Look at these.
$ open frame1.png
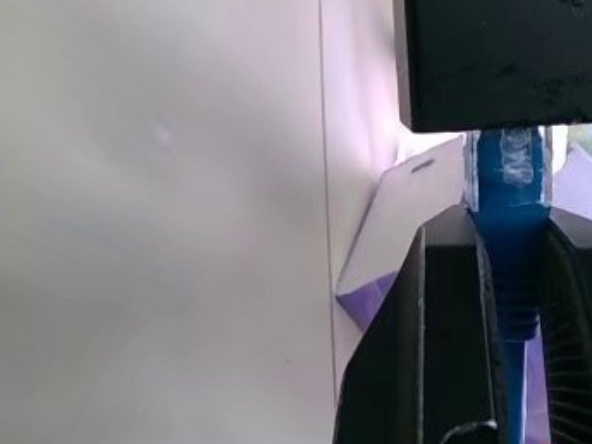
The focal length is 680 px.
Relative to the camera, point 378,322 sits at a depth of 7.4 cm.
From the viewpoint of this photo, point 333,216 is 28.5 cm away.
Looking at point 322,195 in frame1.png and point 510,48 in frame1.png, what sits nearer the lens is point 510,48 in frame1.png.
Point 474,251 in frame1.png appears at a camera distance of 7.7 cm.
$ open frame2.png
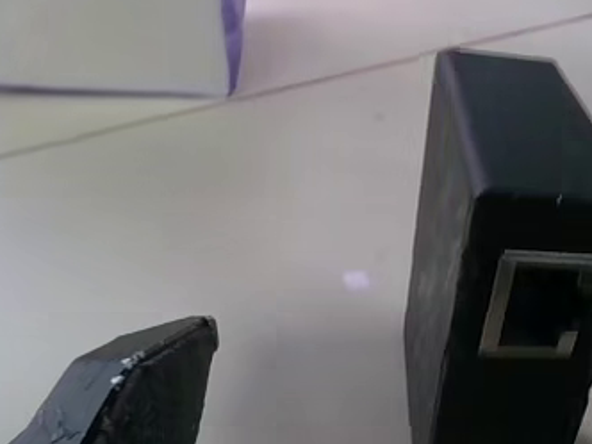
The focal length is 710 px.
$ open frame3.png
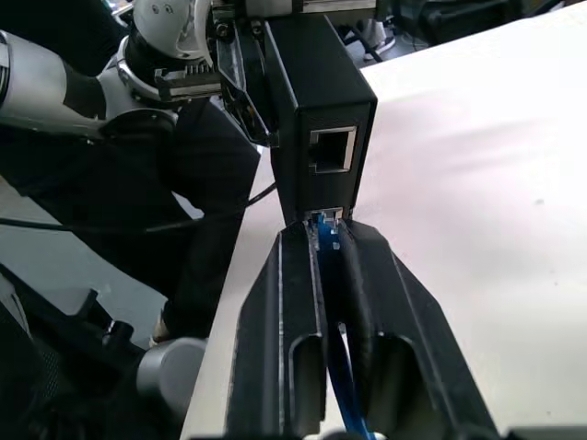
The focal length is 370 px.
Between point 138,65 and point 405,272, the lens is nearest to point 405,272.
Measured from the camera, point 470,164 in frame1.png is 8.7 cm away.
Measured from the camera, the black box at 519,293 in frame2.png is 7.9 cm away.
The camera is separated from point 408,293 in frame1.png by 7.4 cm.
